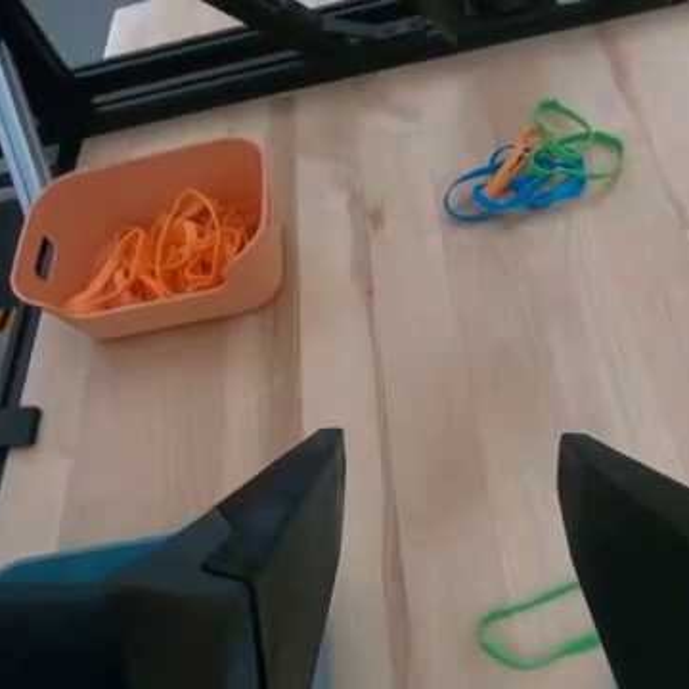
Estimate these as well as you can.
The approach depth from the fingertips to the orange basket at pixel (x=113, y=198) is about 320 mm.
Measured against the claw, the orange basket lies left.
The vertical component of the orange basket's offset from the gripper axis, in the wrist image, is 5 mm up.
